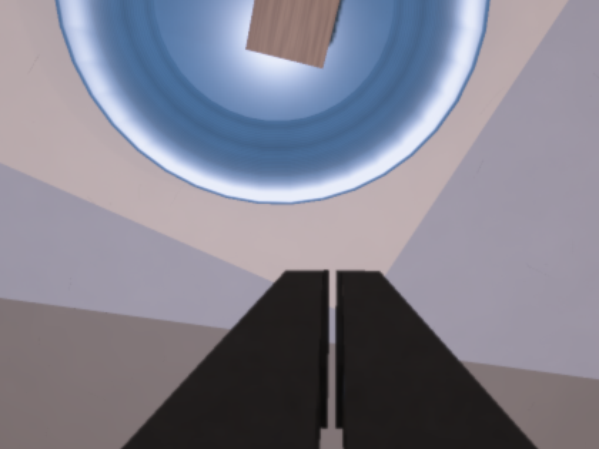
(1) What is the true 3D distance from the point at (20, 258) to the cube located at (293, 13)? In inches, please. Roughly is fine.
Solution: 12
(2) What is the true 3D distance from the point at (64, 341) to the point at (129, 357)? In inches, please. Roughly is fine.
Solution: 6
(3) What is the true 3D distance from the plate located at (257, 110) to the point at (308, 24)? In inches, please. Roughly is fine.
Solution: 4
